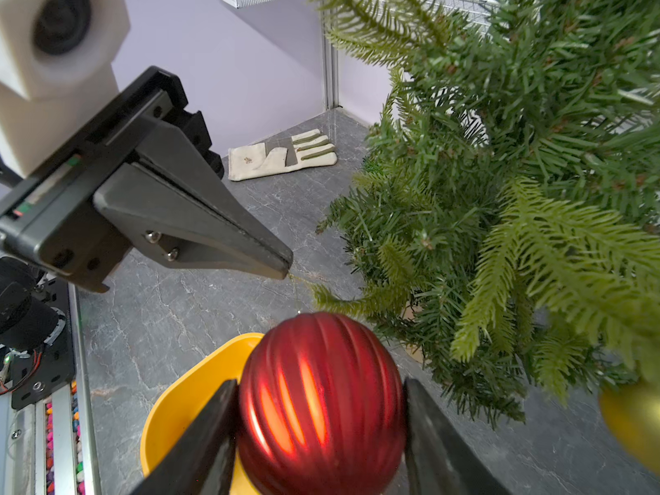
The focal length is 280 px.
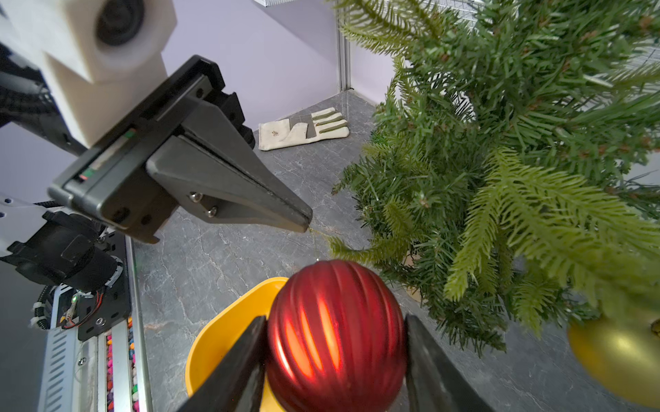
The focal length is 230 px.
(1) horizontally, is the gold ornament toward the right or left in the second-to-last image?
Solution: right
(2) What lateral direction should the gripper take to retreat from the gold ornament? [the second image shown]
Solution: left
